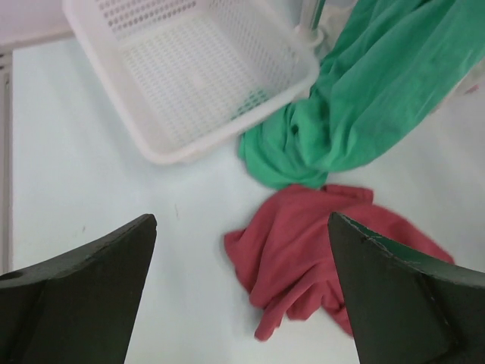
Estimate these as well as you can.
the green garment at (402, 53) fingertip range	9.9 inches
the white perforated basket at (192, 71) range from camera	20.6 inches
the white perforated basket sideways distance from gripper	left by 3.5 inches
